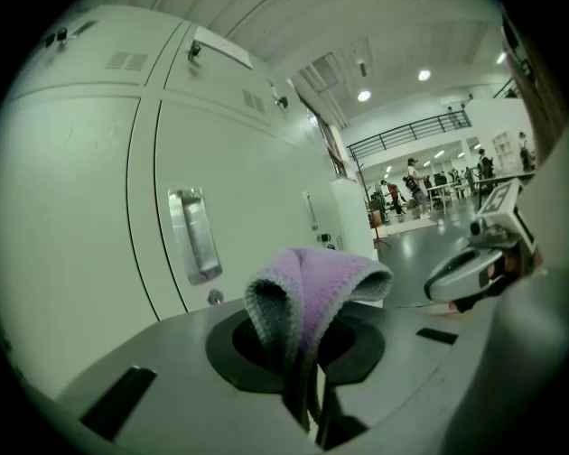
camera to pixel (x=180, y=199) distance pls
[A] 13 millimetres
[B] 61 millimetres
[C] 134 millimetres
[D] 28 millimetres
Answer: [C] 134 millimetres
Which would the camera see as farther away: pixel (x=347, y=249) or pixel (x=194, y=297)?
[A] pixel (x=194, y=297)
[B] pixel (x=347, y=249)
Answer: [B] pixel (x=347, y=249)
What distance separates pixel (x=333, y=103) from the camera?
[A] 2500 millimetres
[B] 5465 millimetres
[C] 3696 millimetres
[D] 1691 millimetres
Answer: [C] 3696 millimetres
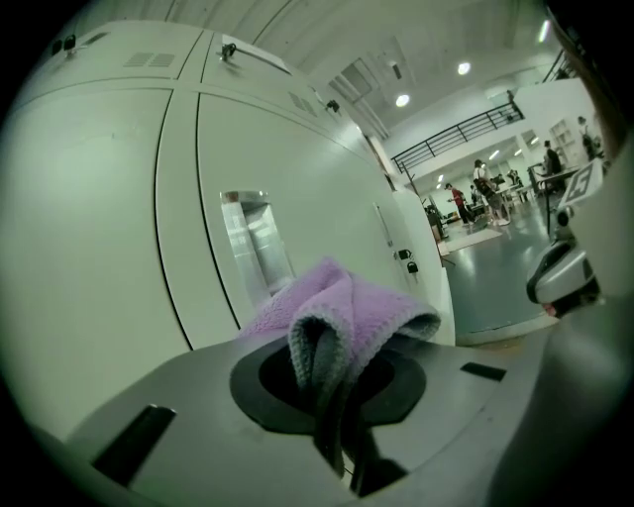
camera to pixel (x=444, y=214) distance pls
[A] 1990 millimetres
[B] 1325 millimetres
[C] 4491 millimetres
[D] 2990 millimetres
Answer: [C] 4491 millimetres
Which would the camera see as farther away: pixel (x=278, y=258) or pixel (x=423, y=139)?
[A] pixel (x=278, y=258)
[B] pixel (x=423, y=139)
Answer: [B] pixel (x=423, y=139)
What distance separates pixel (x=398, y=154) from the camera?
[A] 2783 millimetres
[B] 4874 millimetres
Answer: [B] 4874 millimetres
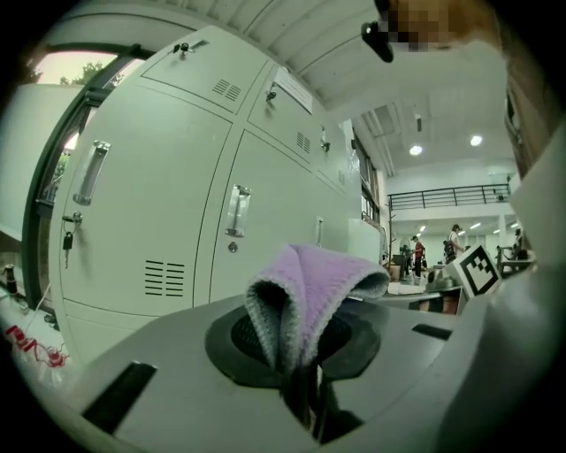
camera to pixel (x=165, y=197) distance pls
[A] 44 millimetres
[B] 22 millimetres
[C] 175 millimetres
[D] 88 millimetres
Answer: [C] 175 millimetres
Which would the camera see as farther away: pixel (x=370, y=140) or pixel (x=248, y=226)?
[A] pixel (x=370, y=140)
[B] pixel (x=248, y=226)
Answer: [A] pixel (x=370, y=140)
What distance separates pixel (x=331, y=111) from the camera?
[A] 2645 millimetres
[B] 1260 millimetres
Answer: [B] 1260 millimetres
